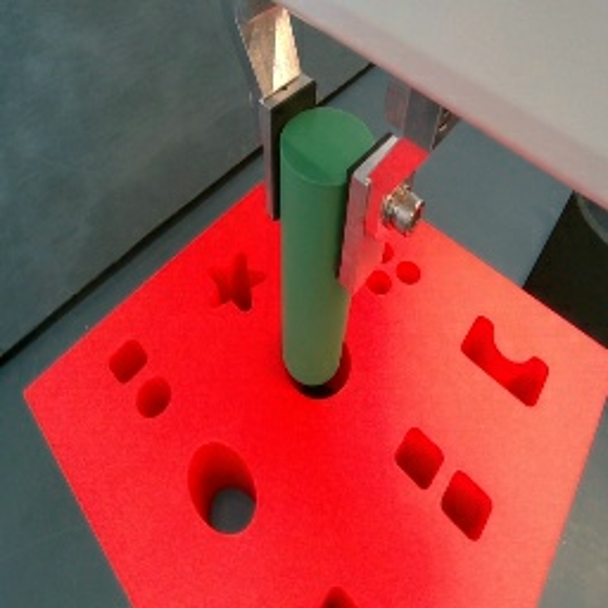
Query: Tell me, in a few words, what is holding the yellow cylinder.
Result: The cylinder is green; gripper fingers hold it.
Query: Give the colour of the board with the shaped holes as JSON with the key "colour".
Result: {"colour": "red"}
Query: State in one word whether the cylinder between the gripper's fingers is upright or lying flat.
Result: Upright
Query: Which lies at a shorter distance from the camera: the red block at (167, 476) or the long green peg at (317, 262)? Format: JSON
Result: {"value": "long green peg"}
